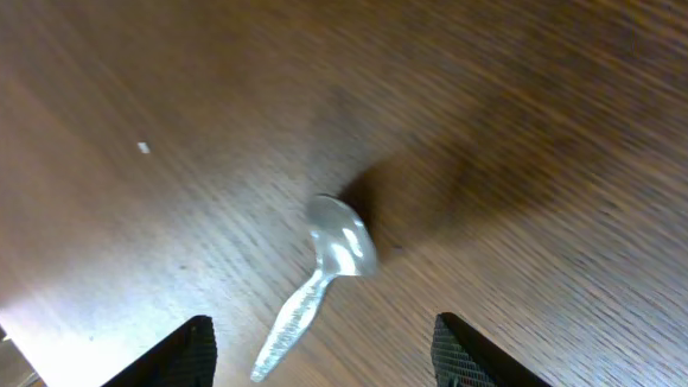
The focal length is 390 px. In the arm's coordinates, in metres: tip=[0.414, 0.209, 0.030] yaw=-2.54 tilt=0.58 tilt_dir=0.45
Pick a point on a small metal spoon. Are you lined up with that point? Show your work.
Small metal spoon: pixel (345, 251)
Where the gripper would land: (386, 269)
Error right in the image ~ -0.012 m
Error up in the image ~ 0.006 m
Image right, in the arm's axes = (cos(yaw), sin(yaw)) = (cos(-2.54), sin(-2.54)) = (-0.824, -0.566)
Image up, in the arm's axes = (-sin(yaw), cos(yaw)) = (0.566, -0.824)
Move = error right * image right + error up * image up = -0.012 * (-0.824, -0.566) + 0.006 * (0.566, -0.824) = (0.013, 0.002) m
New position = tip + move = (0.414, 0.209) + (0.013, 0.002) = (0.427, 0.211) m
Distance to move = sqrt(0.013**2 + 0.002**2) = 0.013 m
Lined up (within 0.02 m)? 0.013 < 0.02, so yes
